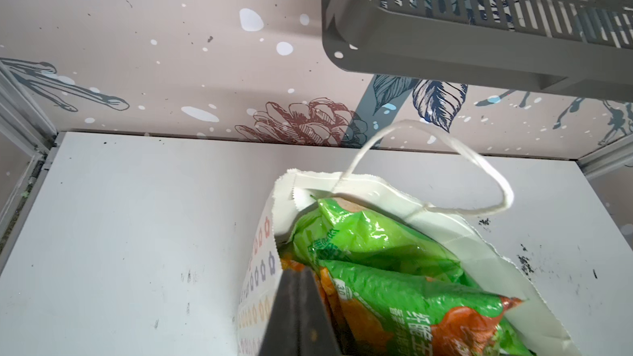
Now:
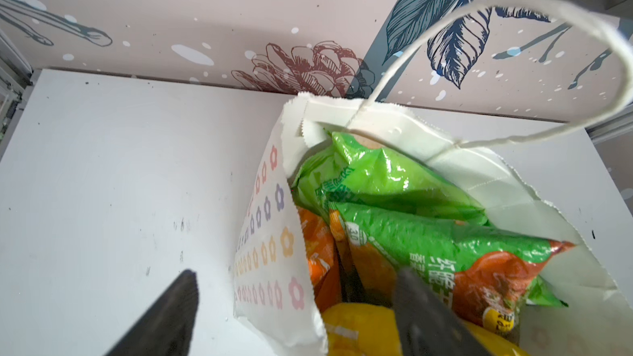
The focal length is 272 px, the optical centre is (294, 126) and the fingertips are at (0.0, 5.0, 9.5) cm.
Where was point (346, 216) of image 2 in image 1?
[334, 273]
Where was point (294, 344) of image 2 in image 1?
out of view
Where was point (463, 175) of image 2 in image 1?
[437, 231]
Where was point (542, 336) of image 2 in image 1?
out of view
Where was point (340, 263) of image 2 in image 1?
[332, 315]
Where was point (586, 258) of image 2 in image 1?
[543, 310]
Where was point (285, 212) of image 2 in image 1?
[275, 277]
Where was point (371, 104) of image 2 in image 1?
[349, 175]
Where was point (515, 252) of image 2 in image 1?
[474, 307]
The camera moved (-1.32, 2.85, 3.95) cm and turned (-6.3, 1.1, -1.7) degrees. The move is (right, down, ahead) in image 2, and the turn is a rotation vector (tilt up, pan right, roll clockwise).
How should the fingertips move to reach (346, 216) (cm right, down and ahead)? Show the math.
In image 1: (334, 273)
Lens distortion: small
With the camera's turn undone = (334, 273) rotated by (6.3, -1.1, 1.7) degrees = (323, 237)
Disparity in x = 323 - 346 = -23 px
Pixels from centre = 323 - 294 = 29 px
Depth = (focal length · move right - pixels from centre · move ahead) / disparity = (272 · (-1.32) - 29 · 3.95) / (-23) = (-359.04 - 114.55) / (-23) = -473.59 / (-23) = 20.6 cm
Right of the camera ≈ 3.9 cm
Down from the camera ≈ 6.4 cm
From the fingertips = (right, down, depth) - fingertips = (3.9, 6.4, 20.6) - (0.0, 5.0, 9.5) = (3.9, 1.4, 11.1) cm
Would closing now pinch that exact spot? no
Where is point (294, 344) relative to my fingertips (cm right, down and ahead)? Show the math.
In image 1: out of view, so can't triangulate
Depth by eye ≈ 14.2 cm
Right of the camera ≈ 0.0 cm
Down from the camera ≈ 10.7 cm
From the fingertips = (right, down, depth) - fingertips = (0.0, 10.7, 14.2) - (0.0, 5.0, 9.5) = (0.0, 5.7, 4.7) cm
Would closing now pinch that exact spot? no
